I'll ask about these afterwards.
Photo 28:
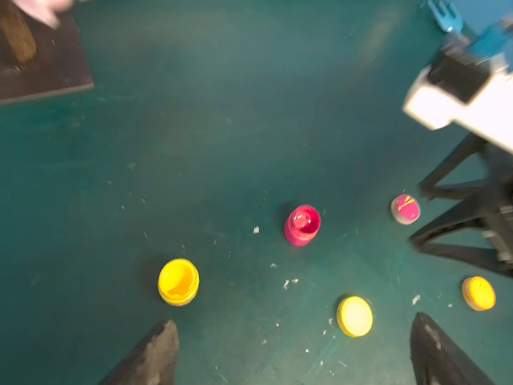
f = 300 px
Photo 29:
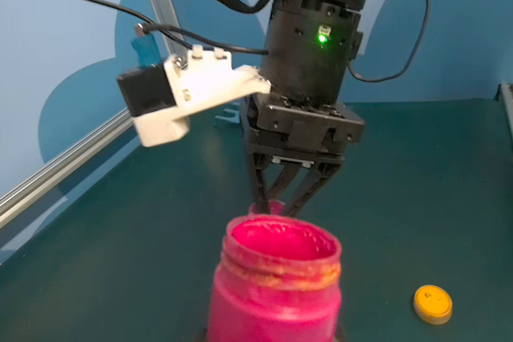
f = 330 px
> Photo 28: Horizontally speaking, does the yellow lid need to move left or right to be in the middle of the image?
Left
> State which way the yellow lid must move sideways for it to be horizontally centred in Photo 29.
Left
